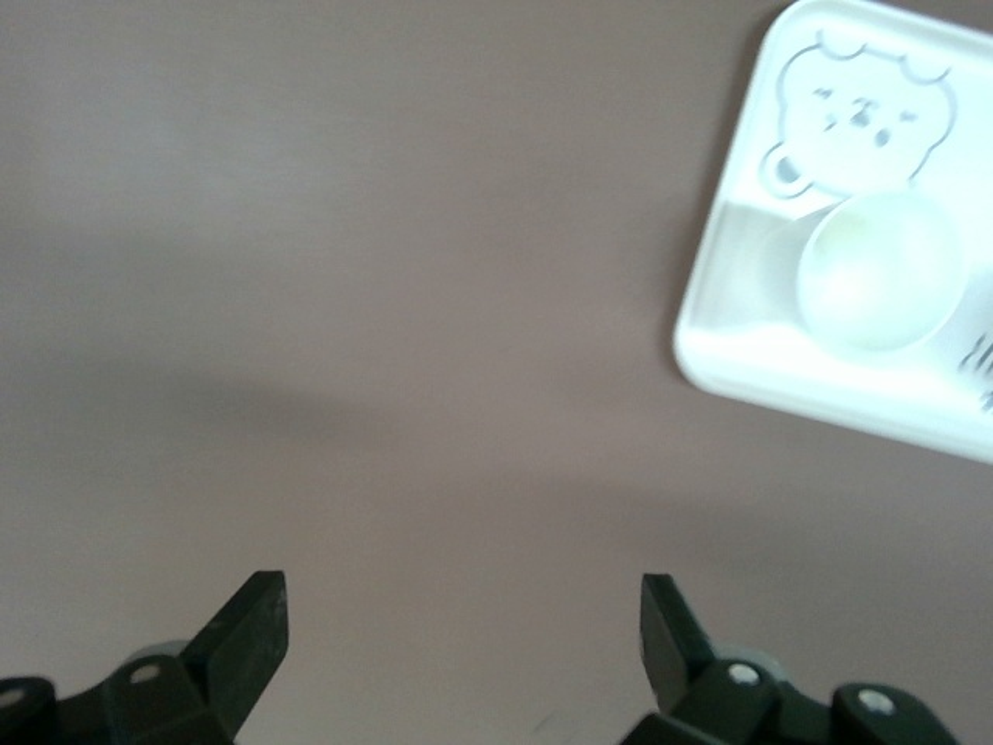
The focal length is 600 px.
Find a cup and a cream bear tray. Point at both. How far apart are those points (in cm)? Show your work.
Cup: pixel (885, 267), depth ~ 34.7 cm
Cream bear tray: pixel (871, 97), depth ~ 33.3 cm
Gap across the image ~ 9.4 cm
Depth gap = 34.7 - 33.3 = 1.4 cm
Straight-line distance = sqrt(gap across the image**2 + depth gap**2) = sqrt(9.4**2 + 1.4**2) = 9.5 cm
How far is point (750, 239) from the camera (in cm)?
34.5
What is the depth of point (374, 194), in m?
0.341
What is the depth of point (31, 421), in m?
0.362
